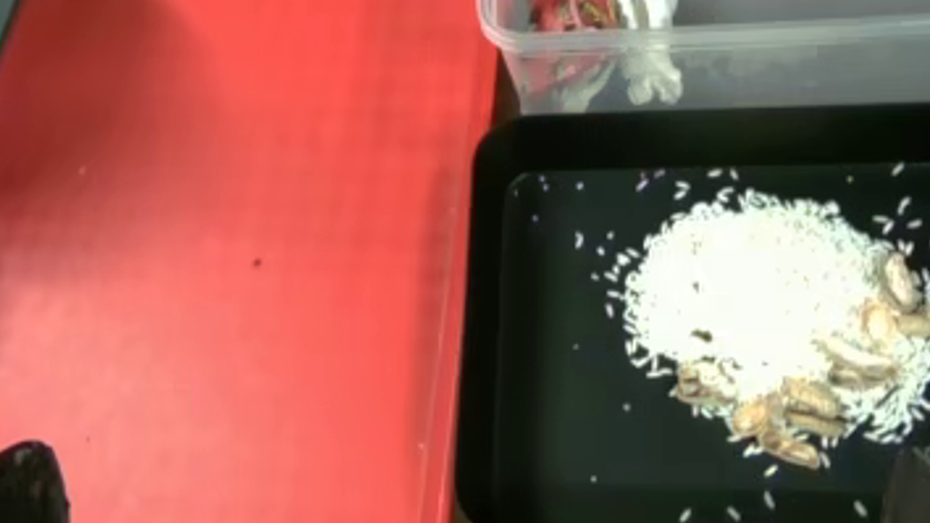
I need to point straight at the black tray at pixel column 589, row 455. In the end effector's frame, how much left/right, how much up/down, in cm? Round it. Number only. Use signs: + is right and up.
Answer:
(5, -19)
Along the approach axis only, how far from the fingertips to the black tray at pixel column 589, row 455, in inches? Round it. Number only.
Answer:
8
